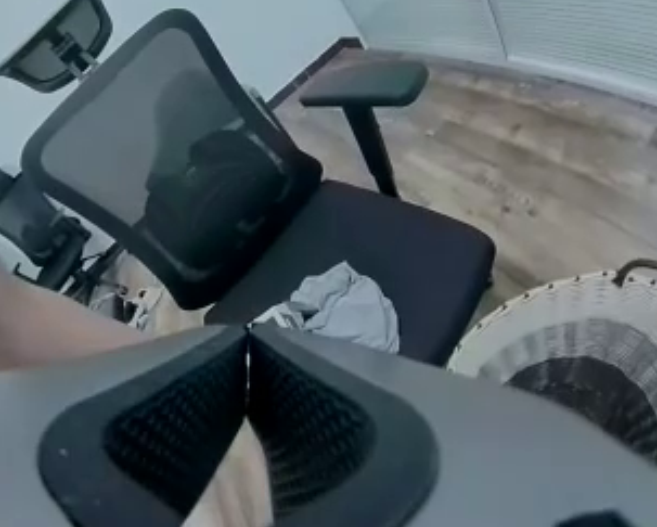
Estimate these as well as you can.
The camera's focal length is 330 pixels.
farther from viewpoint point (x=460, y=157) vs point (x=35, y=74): Point (x=460, y=157).
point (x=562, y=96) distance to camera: 1.1 m.
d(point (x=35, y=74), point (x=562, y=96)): 1.7 m.
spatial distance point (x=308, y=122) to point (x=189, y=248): 1.4 m.
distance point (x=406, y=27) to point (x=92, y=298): 2.6 m.
